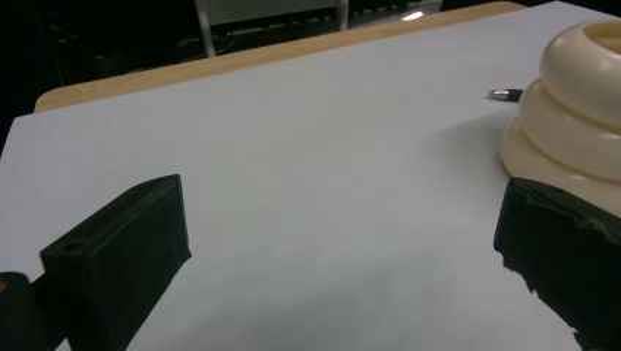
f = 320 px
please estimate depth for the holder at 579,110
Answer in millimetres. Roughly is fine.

179 millimetres from the camera.

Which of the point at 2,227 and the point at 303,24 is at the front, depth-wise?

The closer one is the point at 2,227.

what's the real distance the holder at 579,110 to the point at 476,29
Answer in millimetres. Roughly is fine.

345 millimetres or so.

